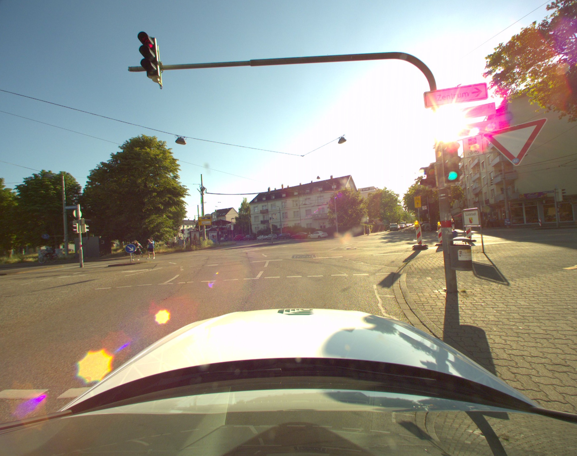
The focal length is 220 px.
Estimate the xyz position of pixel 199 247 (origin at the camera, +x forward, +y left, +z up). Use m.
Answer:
(29.73, 12.81, -2.83)

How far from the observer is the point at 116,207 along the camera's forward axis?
31.0 meters

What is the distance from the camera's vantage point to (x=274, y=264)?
944 centimetres

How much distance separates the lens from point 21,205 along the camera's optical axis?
37251mm

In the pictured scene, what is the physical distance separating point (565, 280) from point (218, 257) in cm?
1402

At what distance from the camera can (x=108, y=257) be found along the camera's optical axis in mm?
27027

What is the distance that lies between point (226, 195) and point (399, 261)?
2540 centimetres

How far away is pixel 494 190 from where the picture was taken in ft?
114

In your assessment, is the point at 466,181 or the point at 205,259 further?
the point at 466,181

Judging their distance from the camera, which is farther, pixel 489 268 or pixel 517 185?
pixel 517 185

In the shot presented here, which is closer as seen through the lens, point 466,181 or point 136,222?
point 136,222

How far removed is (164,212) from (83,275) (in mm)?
20798

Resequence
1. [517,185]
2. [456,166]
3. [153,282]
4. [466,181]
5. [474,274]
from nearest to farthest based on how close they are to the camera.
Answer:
[456,166]
[474,274]
[153,282]
[517,185]
[466,181]

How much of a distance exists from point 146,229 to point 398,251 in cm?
2924

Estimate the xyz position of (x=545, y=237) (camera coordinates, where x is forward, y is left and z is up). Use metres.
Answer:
(13.81, -16.16, -0.64)

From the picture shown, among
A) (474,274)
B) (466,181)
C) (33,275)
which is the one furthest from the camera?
(466,181)

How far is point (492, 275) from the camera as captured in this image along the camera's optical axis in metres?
5.49

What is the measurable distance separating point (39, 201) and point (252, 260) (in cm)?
4014

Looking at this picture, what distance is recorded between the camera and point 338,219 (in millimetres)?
46815

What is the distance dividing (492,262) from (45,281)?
18.0 meters

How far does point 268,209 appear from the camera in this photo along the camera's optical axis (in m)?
76.0

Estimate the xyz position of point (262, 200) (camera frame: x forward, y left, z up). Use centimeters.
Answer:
(7753, 1067, 932)

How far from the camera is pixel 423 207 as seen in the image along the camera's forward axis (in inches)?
1378
